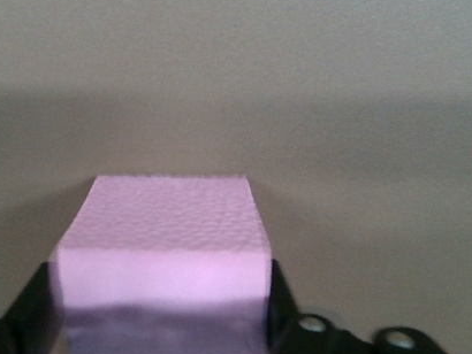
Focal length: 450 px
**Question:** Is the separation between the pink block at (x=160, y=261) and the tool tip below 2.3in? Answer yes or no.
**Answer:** Yes

